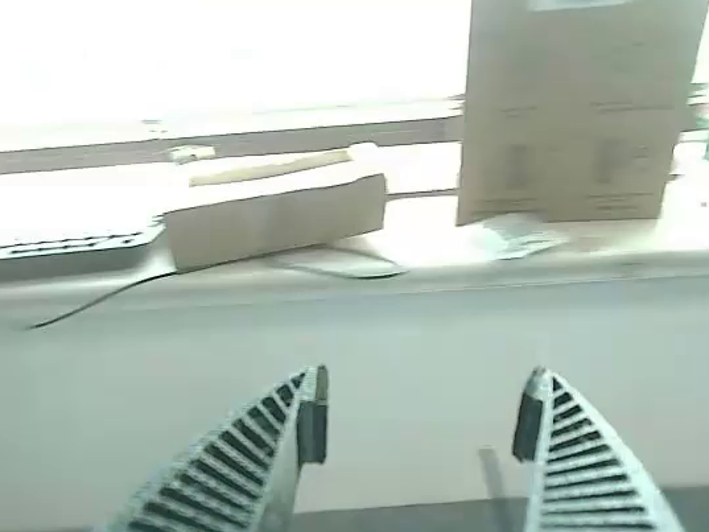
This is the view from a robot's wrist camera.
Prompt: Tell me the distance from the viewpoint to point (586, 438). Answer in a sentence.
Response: The distance between the lens and point (586, 438) is 10.0 cm.

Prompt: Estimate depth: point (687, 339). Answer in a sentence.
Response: From the look of it, point (687, 339) is 49.5 cm from the camera.

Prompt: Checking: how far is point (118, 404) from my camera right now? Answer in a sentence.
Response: The camera is separated from point (118, 404) by 53.2 cm.

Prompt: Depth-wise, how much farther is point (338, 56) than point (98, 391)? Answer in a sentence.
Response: Point (338, 56) is farther from the camera than point (98, 391) by 27.2 cm.

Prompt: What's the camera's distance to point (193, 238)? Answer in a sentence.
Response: The depth of point (193, 238) is 45.1 cm.

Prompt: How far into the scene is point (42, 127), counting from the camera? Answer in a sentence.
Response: In this image, the depth of point (42, 127) is roughly 84.4 cm.

